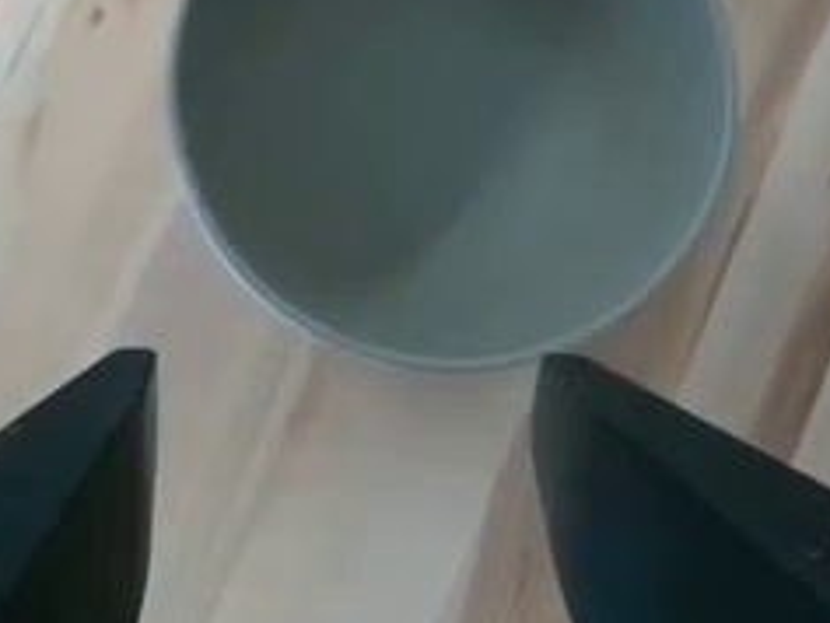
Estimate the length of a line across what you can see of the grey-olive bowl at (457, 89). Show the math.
Physical size ~ 15.2 cm
Edge pixels: (173, 91), (733, 91)
Size in the image = 733 - 173 = 560 px
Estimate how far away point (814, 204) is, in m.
0.39
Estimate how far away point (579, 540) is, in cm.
9.3
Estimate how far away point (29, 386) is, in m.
0.37
